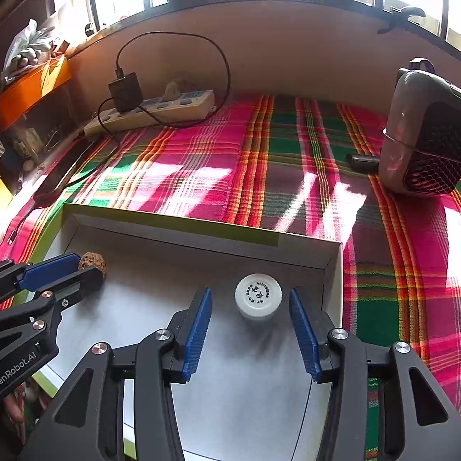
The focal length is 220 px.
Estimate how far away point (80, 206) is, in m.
0.15
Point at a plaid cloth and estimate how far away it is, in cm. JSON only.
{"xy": [426, 281], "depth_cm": 13.5}
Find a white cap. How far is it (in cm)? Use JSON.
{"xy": [259, 292], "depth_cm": 12.0}
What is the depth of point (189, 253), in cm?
15.6
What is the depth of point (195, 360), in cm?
7.6
